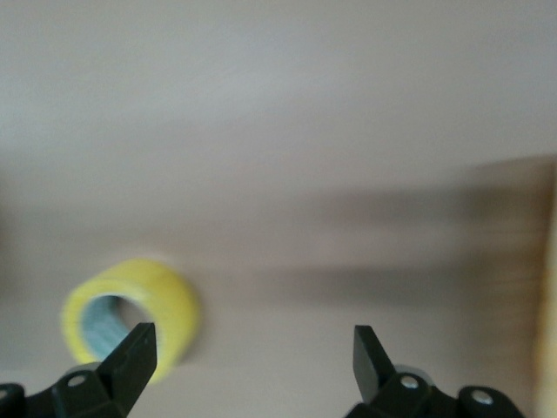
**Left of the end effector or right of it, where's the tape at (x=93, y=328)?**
left

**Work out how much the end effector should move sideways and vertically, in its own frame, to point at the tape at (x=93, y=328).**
left by 6.5 in and down by 2.7 in

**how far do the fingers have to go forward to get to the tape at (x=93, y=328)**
~5.7 in

